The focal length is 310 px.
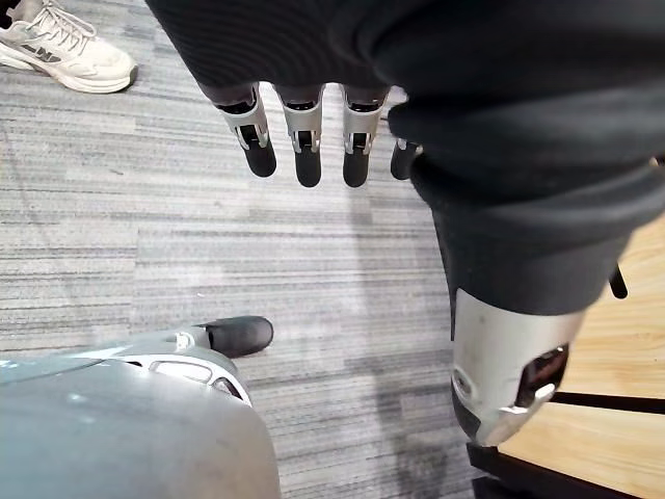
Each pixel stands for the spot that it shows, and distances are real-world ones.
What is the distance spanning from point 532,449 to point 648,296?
1.031 ft

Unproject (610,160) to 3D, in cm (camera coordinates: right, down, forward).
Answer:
(4.0, -1.4, 4.6)

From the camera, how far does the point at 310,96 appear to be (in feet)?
0.42

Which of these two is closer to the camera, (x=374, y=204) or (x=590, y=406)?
(x=590, y=406)

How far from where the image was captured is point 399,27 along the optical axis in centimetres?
5.2

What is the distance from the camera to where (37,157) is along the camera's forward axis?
22.21 inches

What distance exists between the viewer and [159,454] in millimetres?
154

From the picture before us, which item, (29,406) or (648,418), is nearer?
(29,406)

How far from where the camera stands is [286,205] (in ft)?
2.17

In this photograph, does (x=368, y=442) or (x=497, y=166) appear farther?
(x=368, y=442)

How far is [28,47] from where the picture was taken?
1.884 ft

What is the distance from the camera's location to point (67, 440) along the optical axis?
0.451 ft

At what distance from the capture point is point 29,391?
0.15m

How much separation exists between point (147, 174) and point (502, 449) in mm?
841

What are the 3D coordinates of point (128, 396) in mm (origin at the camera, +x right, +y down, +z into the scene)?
(-119, 77, 177)

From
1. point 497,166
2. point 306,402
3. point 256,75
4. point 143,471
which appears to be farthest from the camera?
point 306,402

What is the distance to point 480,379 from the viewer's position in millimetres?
78

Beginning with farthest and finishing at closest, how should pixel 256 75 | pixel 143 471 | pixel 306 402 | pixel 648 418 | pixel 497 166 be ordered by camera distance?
pixel 306 402 → pixel 648 418 → pixel 143 471 → pixel 256 75 → pixel 497 166

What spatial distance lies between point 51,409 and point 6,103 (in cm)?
73.7

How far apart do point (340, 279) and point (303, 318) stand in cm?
11.0

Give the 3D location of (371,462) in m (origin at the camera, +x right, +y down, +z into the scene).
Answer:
(0.055, 0.365, 0.568)

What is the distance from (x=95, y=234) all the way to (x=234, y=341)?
12.40 inches

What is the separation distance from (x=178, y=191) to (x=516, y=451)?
777 millimetres
